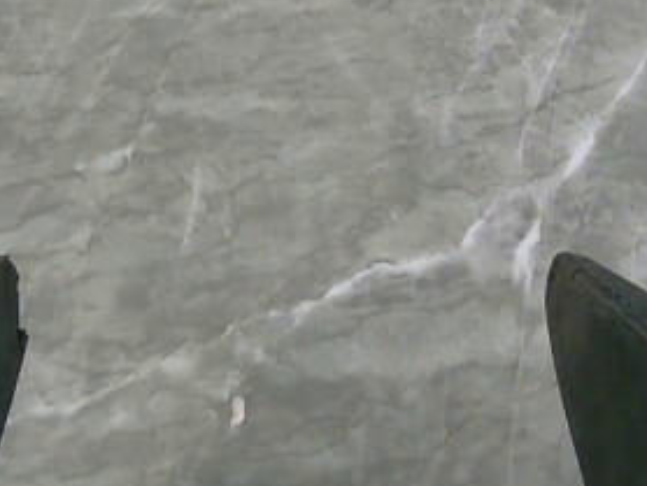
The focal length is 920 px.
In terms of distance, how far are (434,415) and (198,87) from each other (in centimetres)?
12.1

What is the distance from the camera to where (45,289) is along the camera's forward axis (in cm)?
24.8

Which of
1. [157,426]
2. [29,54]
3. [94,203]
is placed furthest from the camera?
[29,54]

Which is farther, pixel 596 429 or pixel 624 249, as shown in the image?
pixel 624 249

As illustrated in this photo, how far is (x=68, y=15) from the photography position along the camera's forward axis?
0.955ft

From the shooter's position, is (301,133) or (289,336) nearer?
(289,336)

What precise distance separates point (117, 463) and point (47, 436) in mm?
19

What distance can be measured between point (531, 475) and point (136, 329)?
107 millimetres

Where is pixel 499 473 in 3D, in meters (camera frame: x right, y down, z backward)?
(0.043, 0.057, -0.233)

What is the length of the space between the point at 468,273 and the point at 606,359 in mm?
136

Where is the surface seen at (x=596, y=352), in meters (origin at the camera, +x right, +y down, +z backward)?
(0.037, 0.015, -0.126)

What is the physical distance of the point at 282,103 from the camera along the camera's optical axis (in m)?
0.28

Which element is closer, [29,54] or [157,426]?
[157,426]

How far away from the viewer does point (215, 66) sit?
0.935ft

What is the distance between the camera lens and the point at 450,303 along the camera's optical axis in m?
0.25

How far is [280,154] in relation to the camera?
0.27m

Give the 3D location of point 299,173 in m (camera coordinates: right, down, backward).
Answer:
(-0.007, -0.021, -0.269)

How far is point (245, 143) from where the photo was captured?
0.895ft

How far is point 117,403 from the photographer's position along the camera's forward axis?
0.770 feet

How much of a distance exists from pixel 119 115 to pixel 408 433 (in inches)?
4.96

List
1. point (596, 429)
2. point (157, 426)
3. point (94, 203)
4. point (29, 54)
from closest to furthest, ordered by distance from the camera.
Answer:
point (596, 429) → point (157, 426) → point (94, 203) → point (29, 54)

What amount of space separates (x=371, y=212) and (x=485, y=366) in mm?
54

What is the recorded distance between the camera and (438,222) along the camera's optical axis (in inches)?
10.41
